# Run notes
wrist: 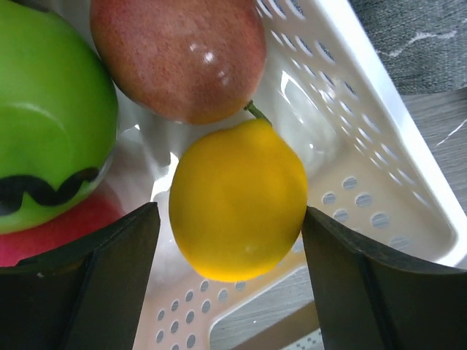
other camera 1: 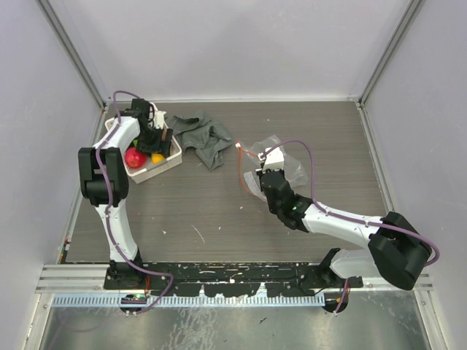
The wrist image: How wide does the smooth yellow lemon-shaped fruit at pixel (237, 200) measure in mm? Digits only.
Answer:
63
